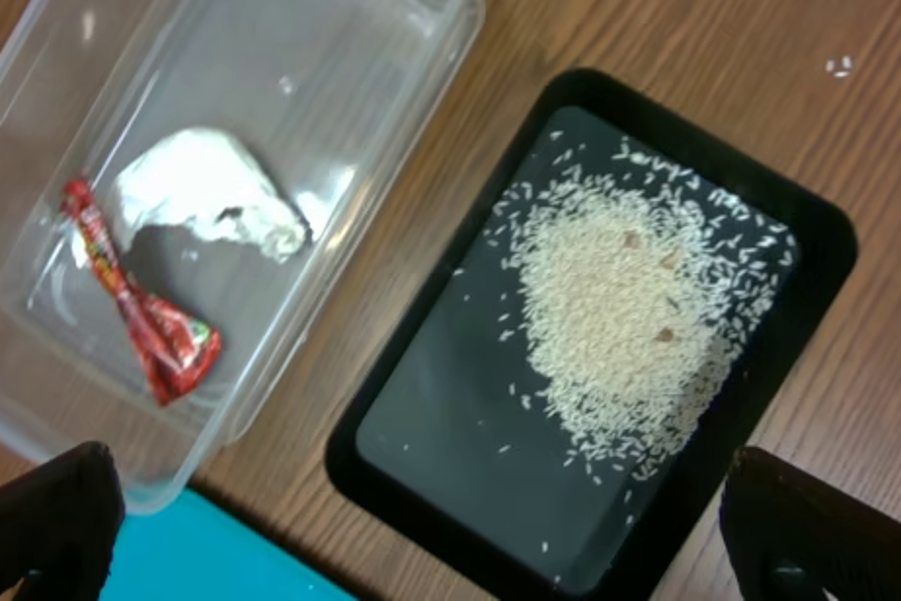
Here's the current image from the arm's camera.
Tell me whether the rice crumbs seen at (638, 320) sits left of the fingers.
No

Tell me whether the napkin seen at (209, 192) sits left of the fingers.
Yes

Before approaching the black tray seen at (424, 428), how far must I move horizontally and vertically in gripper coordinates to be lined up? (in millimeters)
right 2, down 186

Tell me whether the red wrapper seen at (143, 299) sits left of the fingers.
Yes

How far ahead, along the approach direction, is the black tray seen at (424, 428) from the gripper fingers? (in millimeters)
230

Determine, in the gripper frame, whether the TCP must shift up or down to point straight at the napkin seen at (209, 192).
down

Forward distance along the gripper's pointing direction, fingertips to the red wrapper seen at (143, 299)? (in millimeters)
246

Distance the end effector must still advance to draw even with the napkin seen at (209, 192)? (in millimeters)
269

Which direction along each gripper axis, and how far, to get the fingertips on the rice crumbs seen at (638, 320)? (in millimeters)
right 128, down 122, forward 249

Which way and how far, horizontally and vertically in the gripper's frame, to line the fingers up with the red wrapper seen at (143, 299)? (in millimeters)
left 160, down 107

